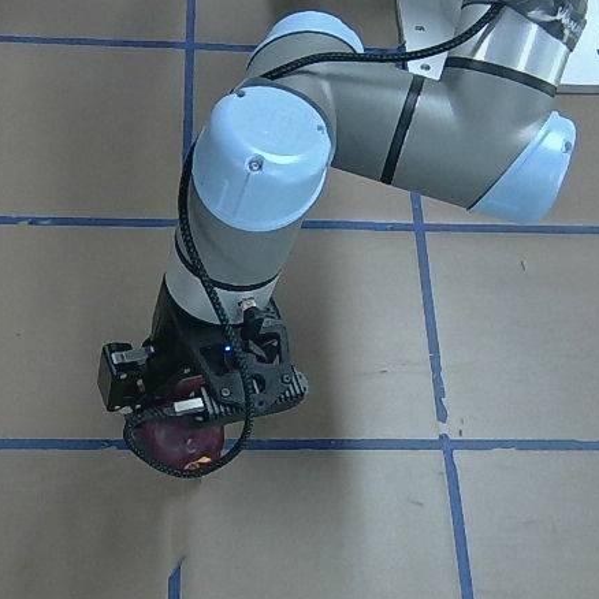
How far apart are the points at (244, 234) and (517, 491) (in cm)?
42.1
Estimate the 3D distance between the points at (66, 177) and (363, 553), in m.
0.485
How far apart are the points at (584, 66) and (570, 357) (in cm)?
37.5
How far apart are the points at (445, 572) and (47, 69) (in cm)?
67.7
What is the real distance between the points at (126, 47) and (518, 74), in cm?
60.4
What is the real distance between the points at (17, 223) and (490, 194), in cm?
52.5
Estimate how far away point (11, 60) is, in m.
1.065
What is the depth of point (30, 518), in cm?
81.1
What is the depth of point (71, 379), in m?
0.878
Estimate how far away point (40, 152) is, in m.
1.008
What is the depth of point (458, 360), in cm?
91.0
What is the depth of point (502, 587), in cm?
80.3
